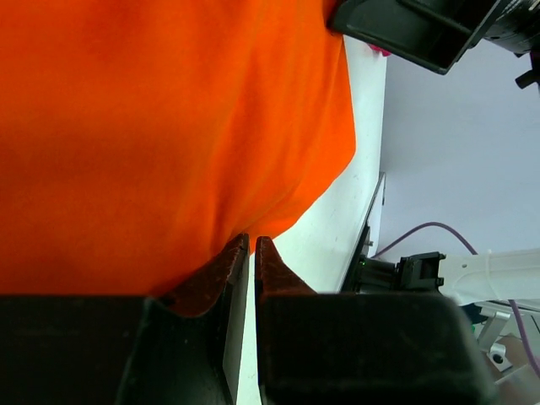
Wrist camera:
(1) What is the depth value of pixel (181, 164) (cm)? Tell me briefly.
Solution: From where the picture was taken, pixel (181, 164) is about 10.9 centimetres away.
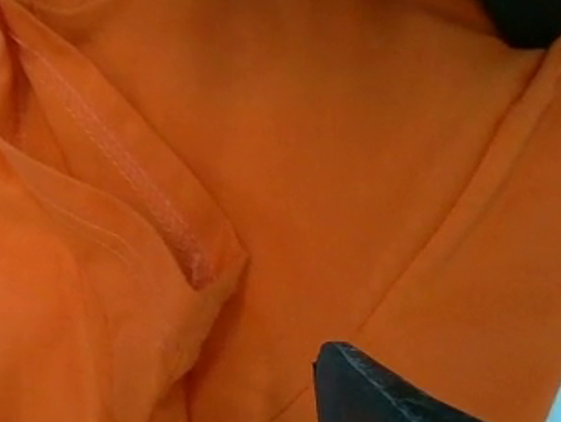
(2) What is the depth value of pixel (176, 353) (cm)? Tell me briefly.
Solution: From where the picture was taken, pixel (176, 353) is about 20.0 centimetres away.
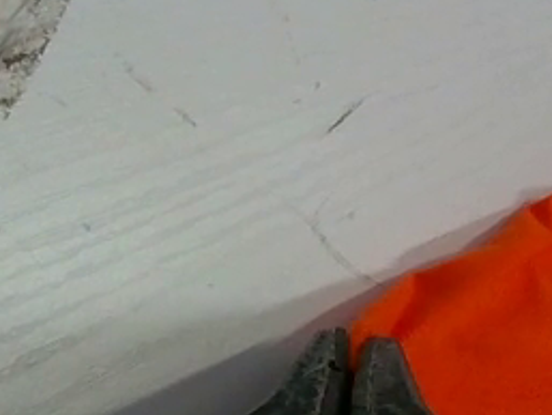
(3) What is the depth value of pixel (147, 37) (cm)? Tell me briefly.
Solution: From where the picture was taken, pixel (147, 37) is about 14.6 centimetres away.
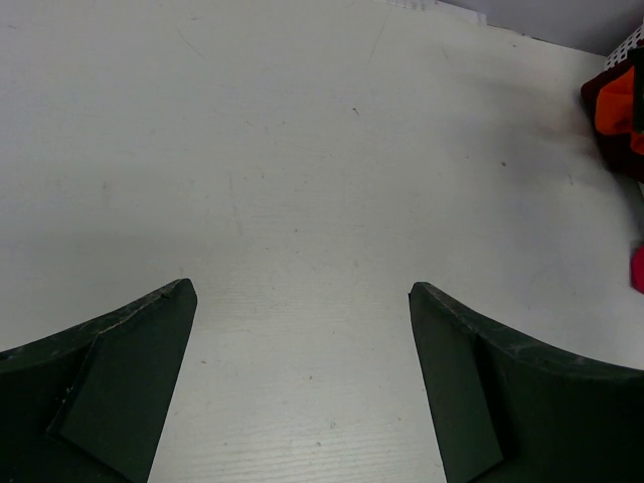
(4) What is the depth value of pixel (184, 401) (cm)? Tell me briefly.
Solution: From where the picture was taken, pixel (184, 401) is about 31.9 centimetres away.
